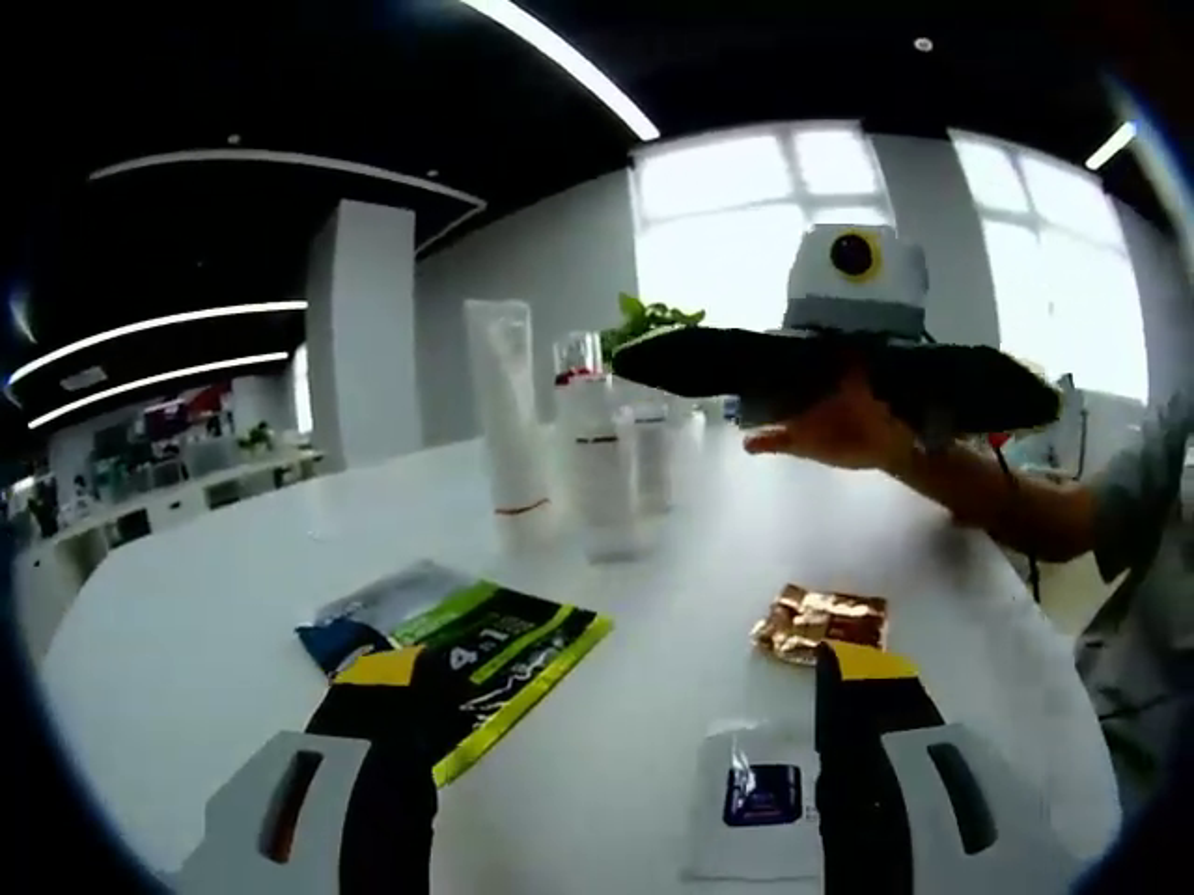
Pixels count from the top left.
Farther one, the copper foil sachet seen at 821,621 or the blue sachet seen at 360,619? Of the copper foil sachet seen at 821,621 and the blue sachet seen at 360,619, the one farther from the camera is the blue sachet.
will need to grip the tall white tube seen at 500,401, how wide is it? From the image, the width of the tall white tube seen at 500,401 is estimated at 1.6 inches.
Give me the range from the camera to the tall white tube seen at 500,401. The image puts the tall white tube seen at 500,401 at a depth of 10.5 inches.
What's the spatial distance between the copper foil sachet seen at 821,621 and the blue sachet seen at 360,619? A straight line from the copper foil sachet seen at 821,621 to the blue sachet seen at 360,619 would be 9.5 inches long.
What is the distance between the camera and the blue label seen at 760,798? In camera coordinates, the blue label seen at 760,798 has a depth of 3.0 inches.
